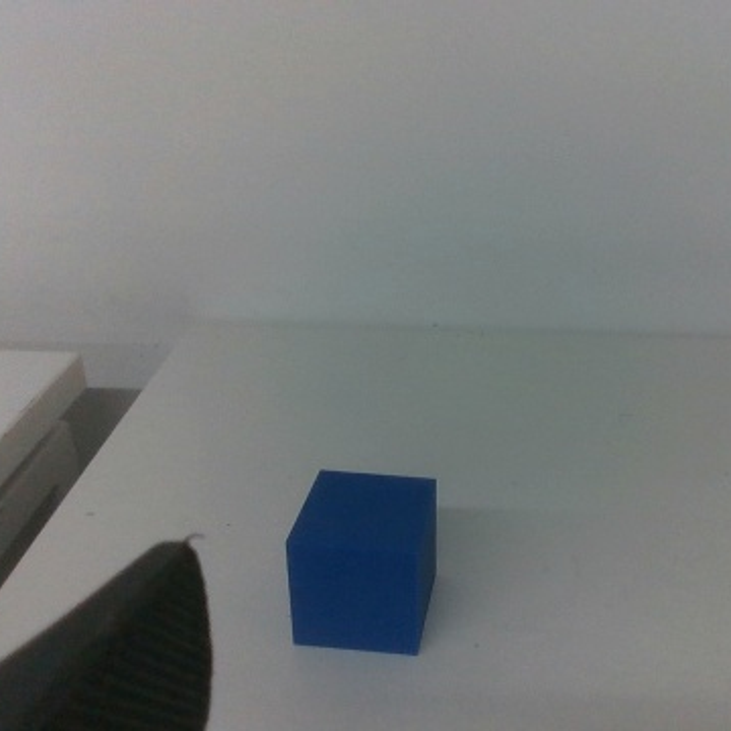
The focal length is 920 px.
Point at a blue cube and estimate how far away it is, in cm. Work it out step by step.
Location: (360, 545)
Edges: (354, 647), (367, 473)
Size in pixels = √((367 − 354)² + (647 − 473)²) = 174 px
Actual size ≈ 6.9 cm
Depth = focal length × actual size ÷ size in pixels = 920 × 6.9 ÷ 174 = 36.5 cm
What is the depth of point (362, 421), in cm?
53.0
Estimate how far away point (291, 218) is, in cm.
61.8
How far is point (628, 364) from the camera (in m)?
0.599
